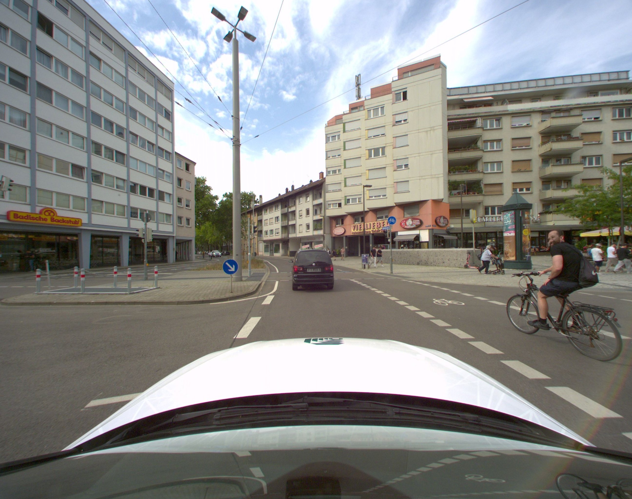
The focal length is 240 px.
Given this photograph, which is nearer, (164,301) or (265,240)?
(164,301)

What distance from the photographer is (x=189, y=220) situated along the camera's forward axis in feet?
121

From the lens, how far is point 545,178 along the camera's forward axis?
95.1 feet

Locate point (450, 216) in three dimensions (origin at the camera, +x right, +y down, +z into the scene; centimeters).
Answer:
(1764, -426, 3206)

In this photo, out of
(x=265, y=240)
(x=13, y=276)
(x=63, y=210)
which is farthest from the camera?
(x=265, y=240)

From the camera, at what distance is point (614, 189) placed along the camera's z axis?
56.1 ft

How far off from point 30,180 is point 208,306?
72.9 feet

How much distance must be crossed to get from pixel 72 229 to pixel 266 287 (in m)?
22.6

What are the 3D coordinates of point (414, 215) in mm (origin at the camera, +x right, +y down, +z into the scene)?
(11430, -3904, 28840)

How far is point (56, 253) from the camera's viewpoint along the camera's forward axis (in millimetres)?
24097

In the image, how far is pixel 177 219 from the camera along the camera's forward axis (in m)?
34.8

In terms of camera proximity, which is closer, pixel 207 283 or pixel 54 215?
pixel 207 283

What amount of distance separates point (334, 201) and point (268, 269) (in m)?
22.0

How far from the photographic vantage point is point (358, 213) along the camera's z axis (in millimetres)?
36284

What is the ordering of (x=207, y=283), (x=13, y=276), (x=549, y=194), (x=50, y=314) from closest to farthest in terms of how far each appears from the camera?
(x=50, y=314) < (x=207, y=283) < (x=13, y=276) < (x=549, y=194)

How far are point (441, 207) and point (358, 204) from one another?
1125cm

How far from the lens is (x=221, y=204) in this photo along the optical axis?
76.9 m

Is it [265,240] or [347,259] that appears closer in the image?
[347,259]

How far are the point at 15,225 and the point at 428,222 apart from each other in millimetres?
36670

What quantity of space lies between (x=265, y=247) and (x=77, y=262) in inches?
1496

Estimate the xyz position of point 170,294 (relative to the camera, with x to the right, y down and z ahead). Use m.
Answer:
(-5.71, 1.76, 8.99)

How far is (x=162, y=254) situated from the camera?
126ft

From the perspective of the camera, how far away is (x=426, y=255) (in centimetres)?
2041
